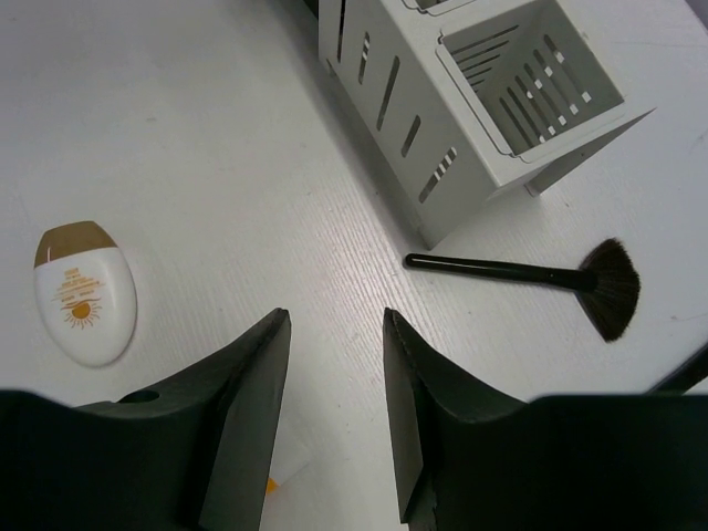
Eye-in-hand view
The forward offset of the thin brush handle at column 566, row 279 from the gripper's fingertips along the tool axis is 12.5 cm.
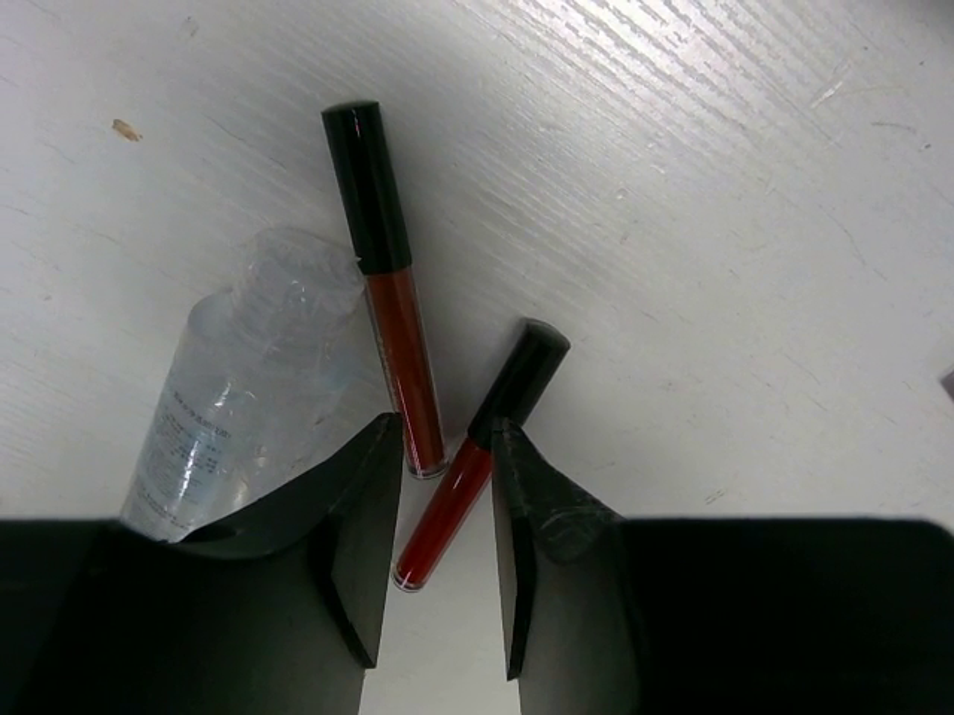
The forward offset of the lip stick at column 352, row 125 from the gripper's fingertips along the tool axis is 3.9 cm.
